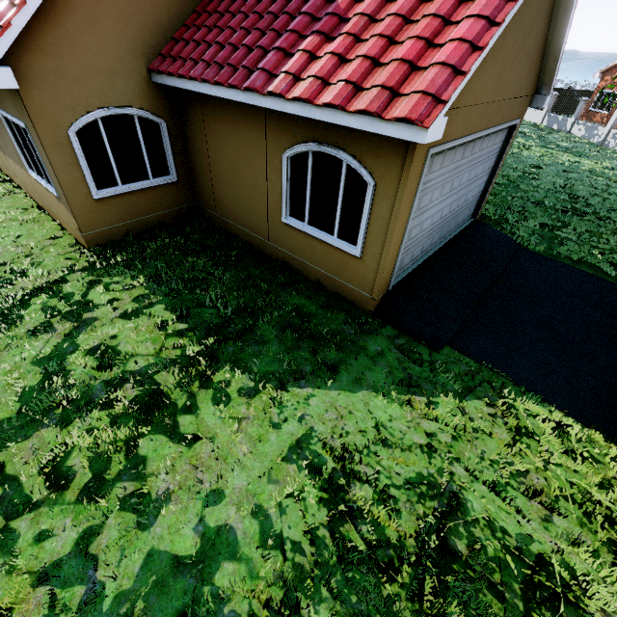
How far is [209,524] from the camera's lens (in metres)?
3.30

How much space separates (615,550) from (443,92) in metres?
5.51

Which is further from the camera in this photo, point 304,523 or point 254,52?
point 254,52

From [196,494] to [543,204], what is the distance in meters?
13.9

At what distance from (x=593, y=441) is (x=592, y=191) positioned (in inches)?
521

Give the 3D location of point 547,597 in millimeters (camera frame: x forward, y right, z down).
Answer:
(3090, 2390, 2892)

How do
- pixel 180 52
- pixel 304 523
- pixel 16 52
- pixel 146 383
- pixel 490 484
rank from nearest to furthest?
1. pixel 304 523
2. pixel 490 484
3. pixel 146 383
4. pixel 16 52
5. pixel 180 52

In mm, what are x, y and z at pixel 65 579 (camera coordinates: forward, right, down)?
(2902, -2290, 2553)

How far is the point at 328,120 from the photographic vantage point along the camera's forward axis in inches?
169

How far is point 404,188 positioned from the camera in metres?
4.50

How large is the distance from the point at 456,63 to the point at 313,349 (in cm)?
426

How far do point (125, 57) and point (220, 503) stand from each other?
806cm

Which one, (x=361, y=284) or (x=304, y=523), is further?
(x=361, y=284)

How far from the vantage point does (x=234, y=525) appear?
3307mm

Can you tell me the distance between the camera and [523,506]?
146 inches

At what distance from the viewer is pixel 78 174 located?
6414mm

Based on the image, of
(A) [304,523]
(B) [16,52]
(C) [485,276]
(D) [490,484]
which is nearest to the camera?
(A) [304,523]

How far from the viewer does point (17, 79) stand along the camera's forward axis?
17.0 feet

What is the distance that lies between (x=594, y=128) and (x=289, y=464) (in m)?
31.0

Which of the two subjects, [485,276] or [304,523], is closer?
[304,523]

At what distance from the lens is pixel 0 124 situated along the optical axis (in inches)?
292

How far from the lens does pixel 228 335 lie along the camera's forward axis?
543 cm

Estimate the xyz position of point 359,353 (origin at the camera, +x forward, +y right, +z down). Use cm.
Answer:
(530, 87, 77)
